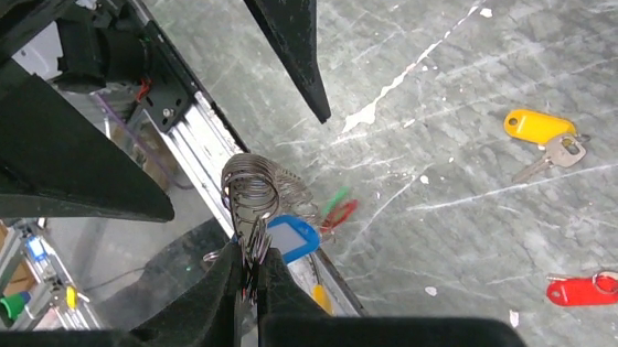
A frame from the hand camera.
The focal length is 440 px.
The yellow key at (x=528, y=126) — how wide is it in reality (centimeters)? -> 2.3 centimeters
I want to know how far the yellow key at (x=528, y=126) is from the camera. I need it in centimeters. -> 33.4 centimeters
